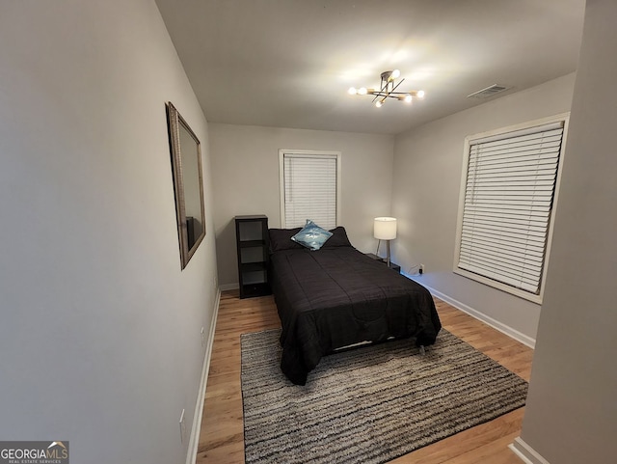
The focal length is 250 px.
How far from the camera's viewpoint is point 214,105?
8.92ft

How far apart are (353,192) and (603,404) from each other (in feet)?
11.5

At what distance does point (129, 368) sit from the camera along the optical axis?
2.55 ft

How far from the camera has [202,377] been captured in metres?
1.94

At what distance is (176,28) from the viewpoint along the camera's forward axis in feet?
4.73

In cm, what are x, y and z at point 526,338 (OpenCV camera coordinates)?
(217, 106, 246)

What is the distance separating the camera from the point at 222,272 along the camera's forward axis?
3826 millimetres

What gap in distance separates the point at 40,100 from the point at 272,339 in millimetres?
2501

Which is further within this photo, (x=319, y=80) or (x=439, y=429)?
(x=319, y=80)

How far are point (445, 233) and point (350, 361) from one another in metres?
2.14

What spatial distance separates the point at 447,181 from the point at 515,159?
0.79m

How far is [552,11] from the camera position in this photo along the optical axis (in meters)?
1.33

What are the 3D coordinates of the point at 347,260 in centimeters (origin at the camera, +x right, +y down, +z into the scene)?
(50, 37, 313)

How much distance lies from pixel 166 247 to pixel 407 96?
218 cm

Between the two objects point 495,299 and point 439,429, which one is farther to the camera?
point 495,299

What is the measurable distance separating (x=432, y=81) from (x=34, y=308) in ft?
9.08

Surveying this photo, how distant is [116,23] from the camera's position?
0.82m

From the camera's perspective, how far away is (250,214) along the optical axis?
12.5ft

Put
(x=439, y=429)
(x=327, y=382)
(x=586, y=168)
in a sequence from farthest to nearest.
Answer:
(x=327, y=382) → (x=439, y=429) → (x=586, y=168)

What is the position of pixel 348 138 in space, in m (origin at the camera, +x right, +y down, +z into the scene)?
(0.66, -1.55, 4.09)

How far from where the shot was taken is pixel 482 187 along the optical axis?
9.25 feet

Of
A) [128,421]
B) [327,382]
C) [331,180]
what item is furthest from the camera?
[331,180]

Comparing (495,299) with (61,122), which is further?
(495,299)
